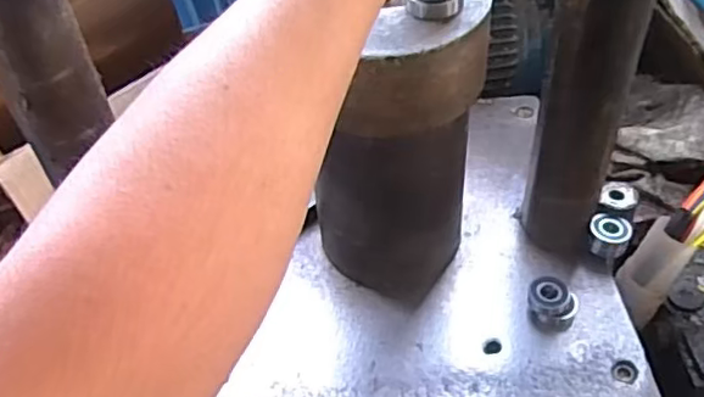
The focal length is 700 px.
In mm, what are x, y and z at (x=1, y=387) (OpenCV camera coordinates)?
(-100, 54, 202)

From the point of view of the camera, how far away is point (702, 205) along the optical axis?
642 mm

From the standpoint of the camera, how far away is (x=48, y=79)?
1.577 feet

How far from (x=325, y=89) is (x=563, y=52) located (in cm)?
28.3

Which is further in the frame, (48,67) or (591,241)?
(591,241)

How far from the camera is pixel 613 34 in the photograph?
0.479 meters

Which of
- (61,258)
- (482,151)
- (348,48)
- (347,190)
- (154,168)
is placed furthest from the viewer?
(482,151)

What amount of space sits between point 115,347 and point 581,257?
0.500 meters

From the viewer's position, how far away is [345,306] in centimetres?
62.0

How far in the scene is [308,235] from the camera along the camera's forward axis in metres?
0.685

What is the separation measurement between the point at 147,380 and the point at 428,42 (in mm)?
293

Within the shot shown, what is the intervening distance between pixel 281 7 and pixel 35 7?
0.746ft

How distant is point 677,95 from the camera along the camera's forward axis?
0.925m

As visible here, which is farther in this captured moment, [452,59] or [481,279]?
[481,279]

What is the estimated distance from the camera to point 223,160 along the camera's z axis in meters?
0.253

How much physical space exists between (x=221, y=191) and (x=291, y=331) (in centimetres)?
37.5

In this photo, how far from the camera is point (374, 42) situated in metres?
0.449

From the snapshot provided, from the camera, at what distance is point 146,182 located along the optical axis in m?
0.239

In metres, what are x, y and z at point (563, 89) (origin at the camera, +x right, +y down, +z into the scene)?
(0.160, -0.083, 0.533)

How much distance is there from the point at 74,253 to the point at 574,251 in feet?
1.633

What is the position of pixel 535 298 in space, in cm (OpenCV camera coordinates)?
(15.5, 8.5, 59.4)

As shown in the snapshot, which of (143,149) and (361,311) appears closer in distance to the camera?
(143,149)

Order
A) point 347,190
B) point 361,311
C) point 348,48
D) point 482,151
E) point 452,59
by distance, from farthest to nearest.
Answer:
point 482,151
point 361,311
point 347,190
point 452,59
point 348,48
